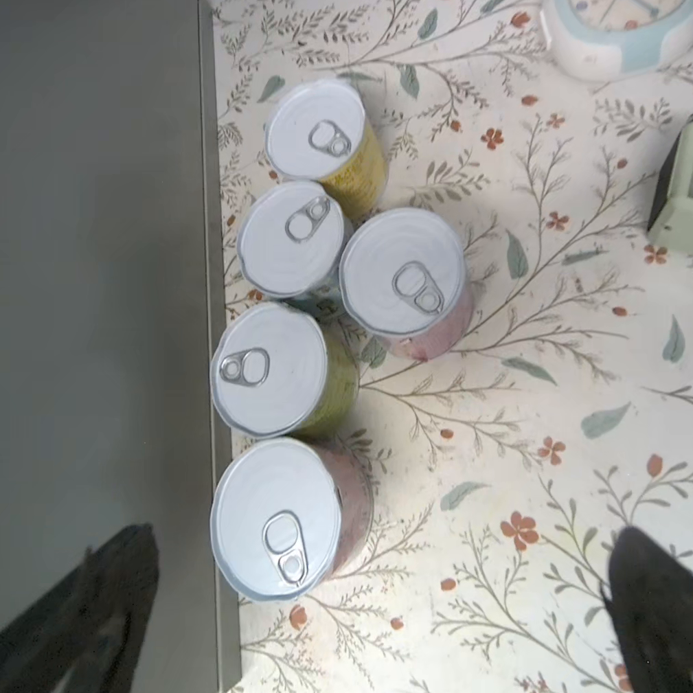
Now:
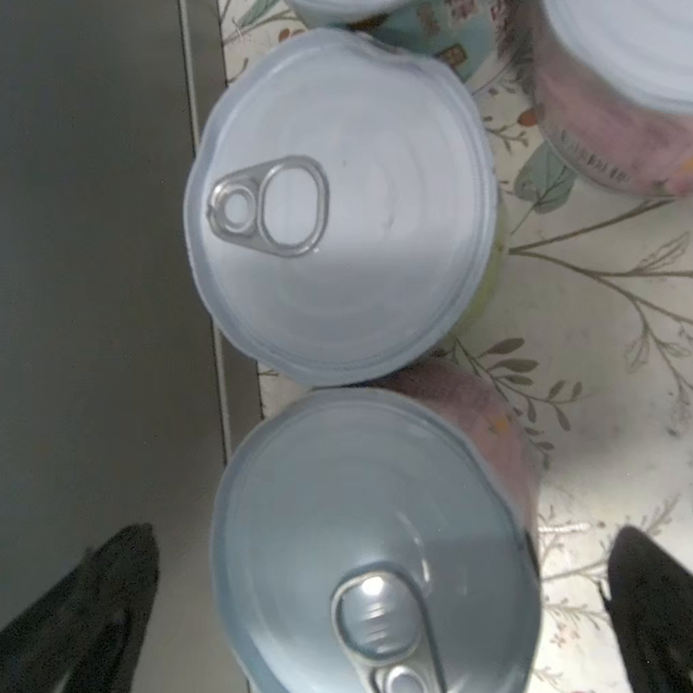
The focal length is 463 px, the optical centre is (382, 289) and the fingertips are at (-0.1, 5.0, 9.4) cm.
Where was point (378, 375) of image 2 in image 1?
[284, 432]
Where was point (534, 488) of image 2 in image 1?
[367, 500]
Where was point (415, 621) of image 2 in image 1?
[296, 535]
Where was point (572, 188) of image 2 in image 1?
[385, 357]
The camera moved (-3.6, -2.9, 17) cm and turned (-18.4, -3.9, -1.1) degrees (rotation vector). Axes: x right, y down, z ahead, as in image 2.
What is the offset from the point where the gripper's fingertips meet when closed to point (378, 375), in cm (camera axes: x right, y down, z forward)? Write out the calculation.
Same point in image 1: (284, 432)
Lens distortion: small, but non-square pixels can throw off triangulation
Estimated depth ~ 10.2 cm
Right of the camera = (x - centre x) * depth / focal length = (378 - 382) * 10.2 / 463 = -0.1 cm
Down from the camera = (y - centre y) * depth / focal length = (375 - 289) * 10.2 / 463 = 1.9 cm
Offset = (right, down, depth) - fingertips = (-0.1, 1.9, 10.2) - (-0.1, 5.0, 9.4) = (0.0, -3.1, 0.8) cm
Between the fingers? no
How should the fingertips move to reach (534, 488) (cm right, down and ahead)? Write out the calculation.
Same point in image 1: (367, 500)
Lens distortion: small
Corrected for the turn = (367, 500) rotated by (18.4, 3.9, 1.1) degrees = (396, 338)
Shift in y = 338 - 488 = -150 px
Pixels from centre = 338 - 289 = 49 px
Depth = (focal length * move down - pixels from centre * move ahead) / shift = (463 * (-2.9) - 49 * 17) / (-150) = (-1342.7 - 833) / (-150) = -2175.7 / (-150) = 14.5 cm
Right of the camera ~ 4.8 cm
Down from the camera ~ 5.8 cm
Offset = (right, down, depth) - fingertips = (4.8, 5.8, 14.5) - (-0.1, 5.0, 9.4) = (4.9, 0.8, 5.1) cm
Between the fingers? no
